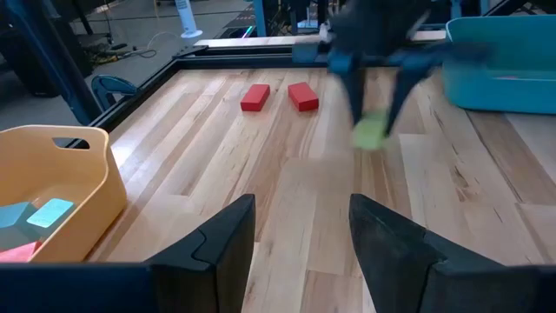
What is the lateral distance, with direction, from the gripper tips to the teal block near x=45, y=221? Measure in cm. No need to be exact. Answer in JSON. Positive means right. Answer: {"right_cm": -22}
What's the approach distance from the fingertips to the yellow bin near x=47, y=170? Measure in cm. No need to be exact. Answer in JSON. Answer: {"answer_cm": 19}
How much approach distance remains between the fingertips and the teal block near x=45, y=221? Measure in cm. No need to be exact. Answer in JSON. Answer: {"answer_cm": 12}
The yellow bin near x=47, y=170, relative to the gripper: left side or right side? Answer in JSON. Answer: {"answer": "left"}
